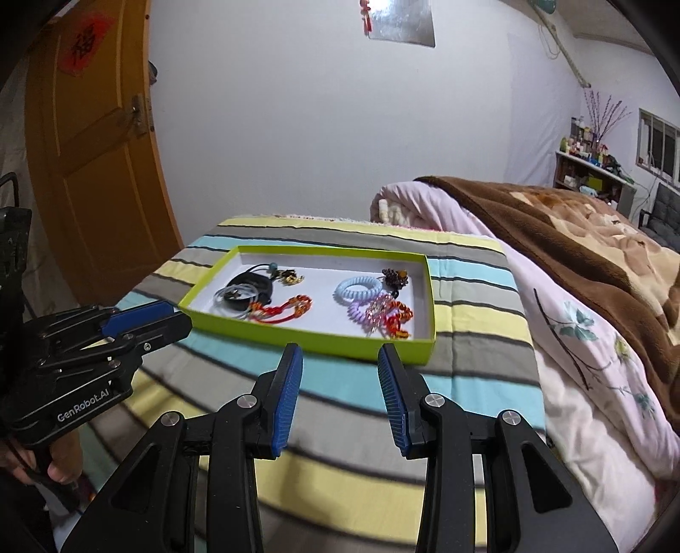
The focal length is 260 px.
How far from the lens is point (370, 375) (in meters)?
0.225

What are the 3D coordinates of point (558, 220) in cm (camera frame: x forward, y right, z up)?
(52.1, 61.6, 18.4)

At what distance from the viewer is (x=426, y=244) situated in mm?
408

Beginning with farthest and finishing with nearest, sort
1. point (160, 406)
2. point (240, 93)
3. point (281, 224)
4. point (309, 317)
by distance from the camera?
point (240, 93), point (281, 224), point (309, 317), point (160, 406)

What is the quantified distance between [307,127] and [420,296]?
3.803 feet

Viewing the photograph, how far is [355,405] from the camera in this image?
0.202m

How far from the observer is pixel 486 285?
0.310 metres

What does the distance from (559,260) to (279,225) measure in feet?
2.077

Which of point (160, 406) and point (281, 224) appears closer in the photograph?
point (160, 406)

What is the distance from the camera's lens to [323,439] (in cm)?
17.9

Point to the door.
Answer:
(97, 127)

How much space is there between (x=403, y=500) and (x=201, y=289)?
0.317 metres

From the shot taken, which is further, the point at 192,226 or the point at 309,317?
the point at 192,226

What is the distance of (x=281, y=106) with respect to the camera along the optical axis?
102.8 centimetres

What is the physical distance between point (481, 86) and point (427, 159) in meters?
0.667

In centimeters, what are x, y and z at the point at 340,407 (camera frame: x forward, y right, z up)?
(20.1, 0.2, -10.1)

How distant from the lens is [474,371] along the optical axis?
21.1 cm

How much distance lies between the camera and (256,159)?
1157mm
